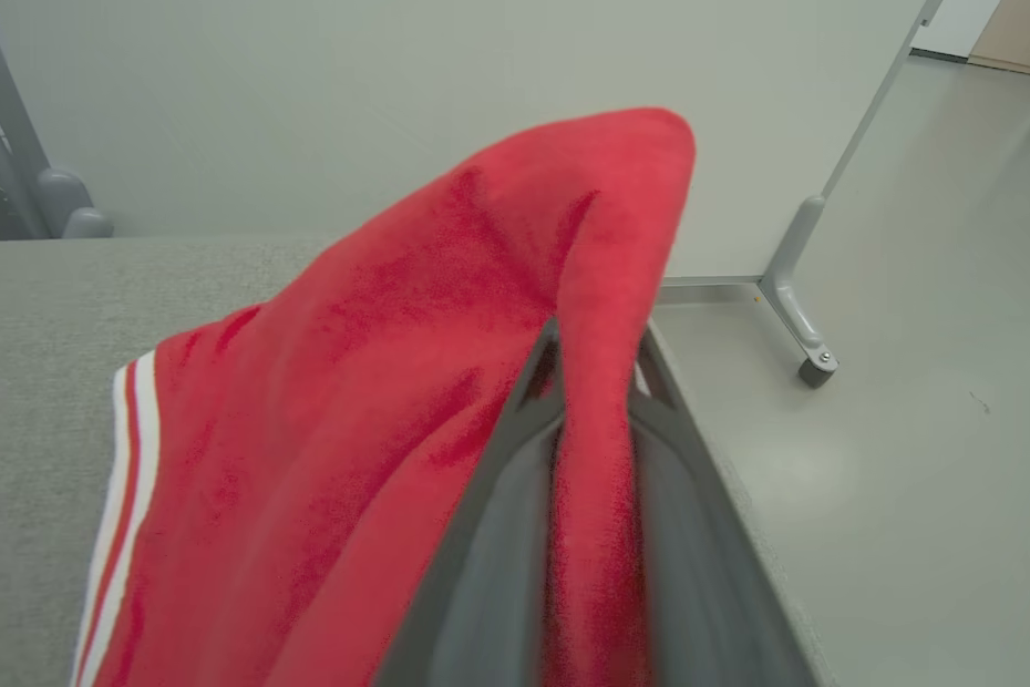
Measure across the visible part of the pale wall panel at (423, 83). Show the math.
Actual span ≈ 98.2 cm
Edge pixels: (17, 83), (879, 83)
Span in pixels = 879 − 17 = 862 px
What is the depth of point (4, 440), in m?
0.214
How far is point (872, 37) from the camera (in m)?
0.704
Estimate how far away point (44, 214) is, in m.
0.562
